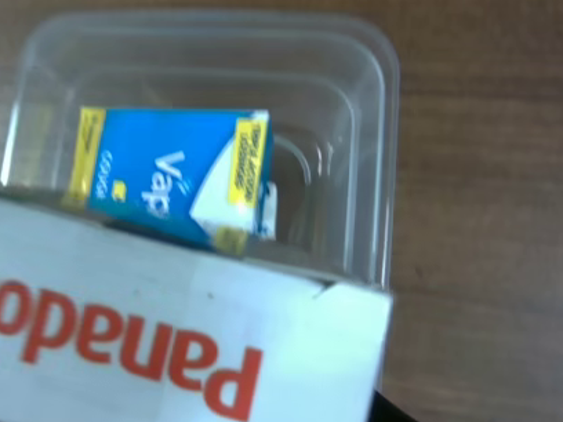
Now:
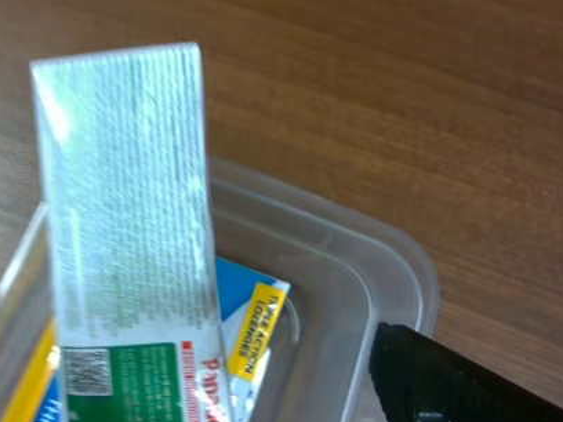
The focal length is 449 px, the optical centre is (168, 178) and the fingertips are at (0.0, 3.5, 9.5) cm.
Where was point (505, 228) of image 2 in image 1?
[500, 6]
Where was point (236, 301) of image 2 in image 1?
[221, 141]
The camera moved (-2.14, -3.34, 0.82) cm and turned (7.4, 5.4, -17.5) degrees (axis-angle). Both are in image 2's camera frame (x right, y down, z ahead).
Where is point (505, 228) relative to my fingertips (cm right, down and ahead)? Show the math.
In image 1: (500, 6)
Lens distortion: small
Corrected for the turn = (500, 6) rotated by (-7.4, -5.4, 17.5) degrees = (456, 168)
Disparity in y = 168 - 228 = -60 px
Pixels from centre = 168 - 178 = -10 px
Depth = (focal length * move down - pixels from centre * move ahead) / disparity = (449 * (-3.34) - (-10) * 0.82) / (-60) = (-1499.66 - (-8.2)) / (-60) = -1491.46 / (-60) = 24.9 cm
Right of the camera ≈ 19.0 cm
Down from the camera ≈ 2.8 cm
From the fingertips = (right, down, depth) - fingertips = (19.0, 2.8, 24.9) - (0.0, 3.5, 9.5) = (19.0, -0.7, 15.4) cm
Would the fingertips close on that exact spot? no
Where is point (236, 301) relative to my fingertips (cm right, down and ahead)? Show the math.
In image 1: (221, 141)
Lens distortion: small
Corrected for the turn = (221, 141) rotated by (-7.4, -5.4, 17.5) degrees = (179, 209)
Disparity in y = 209 - 301 = -92 px
Pixels from centre = 209 - 178 = 31 px
Depth = (focal length * move down - pixels from centre * move ahead) / disparity = (449 * (-3.34) - 31 * 0.82) / (-92) = (-1499.66 - 25.42) / (-92) = -1525.08 / (-92) = 16.6 cm
Right of the camera = (x - centre x) * depth / focal length = (236 - 168) * 16.6 / 449 = 2.5 cm
Down from the camera = (y - centre y) * depth / focal length = (301 - 178) * 16.6 / 449 = 4.5 cm
From the fingertips = (right, down, depth) - fingertips = (2.5, 4.5, 16.6) - (0.0, 3.5, 9.5) = (2.5, 1.0, 7.1) cm
Would the fingertips close on that exact spot? no
